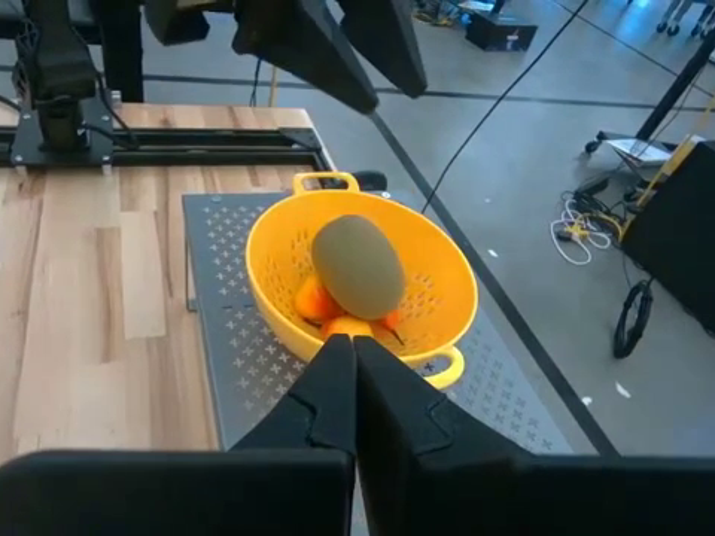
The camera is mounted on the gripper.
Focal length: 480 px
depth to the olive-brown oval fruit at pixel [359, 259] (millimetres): 311
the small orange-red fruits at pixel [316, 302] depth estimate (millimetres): 331
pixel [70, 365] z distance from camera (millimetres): 444
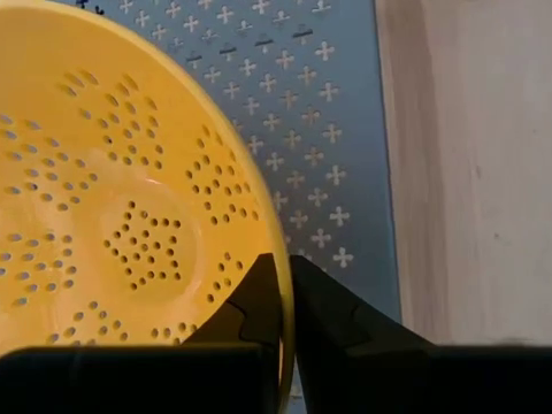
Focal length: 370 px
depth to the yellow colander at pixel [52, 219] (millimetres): 149
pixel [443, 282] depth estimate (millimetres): 274
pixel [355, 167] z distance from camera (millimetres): 141
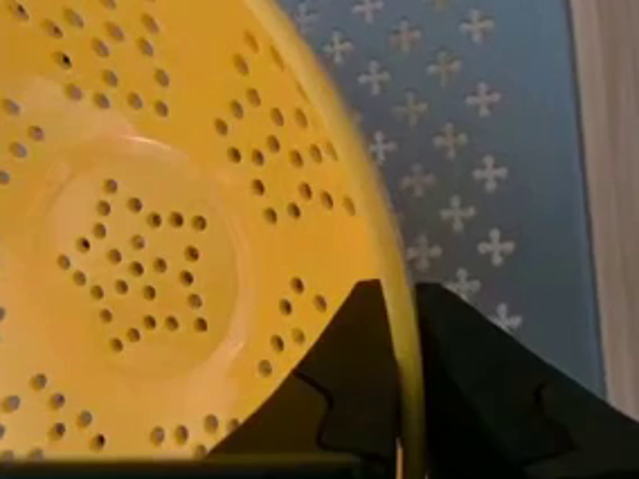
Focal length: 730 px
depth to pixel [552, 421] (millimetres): 66
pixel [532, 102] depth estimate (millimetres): 151
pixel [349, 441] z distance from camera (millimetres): 63
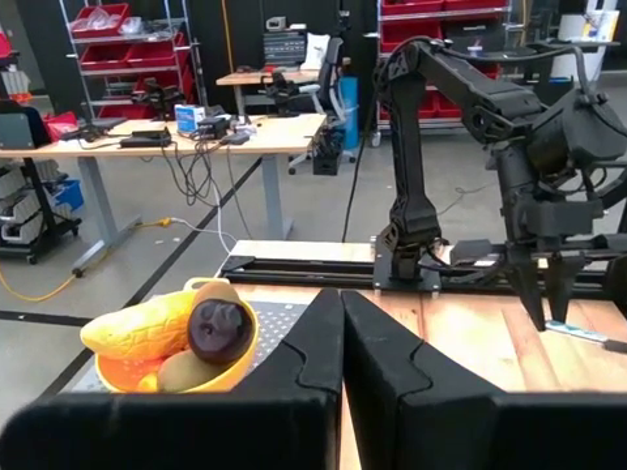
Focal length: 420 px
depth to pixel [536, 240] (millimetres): 456
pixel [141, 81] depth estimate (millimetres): 4749
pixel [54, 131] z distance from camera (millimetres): 2363
